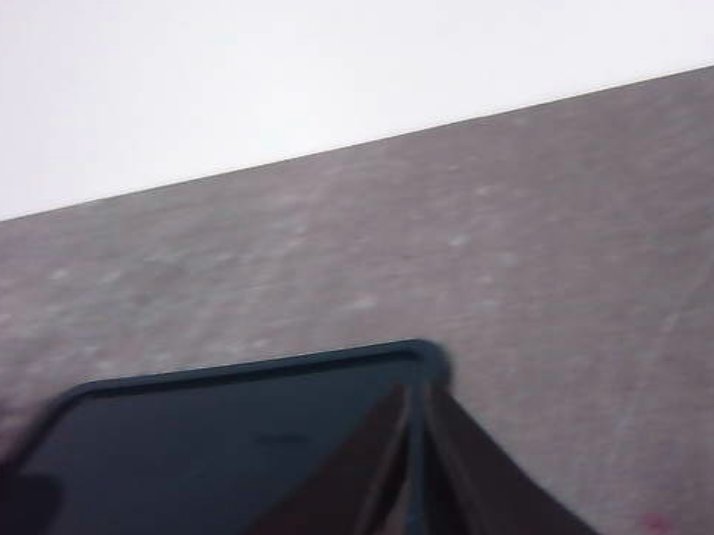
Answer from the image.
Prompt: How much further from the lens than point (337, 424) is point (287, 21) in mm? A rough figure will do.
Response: 353 millimeters

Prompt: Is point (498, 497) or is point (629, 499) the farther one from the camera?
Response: point (629, 499)

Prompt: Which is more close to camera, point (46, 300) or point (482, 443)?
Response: point (482, 443)

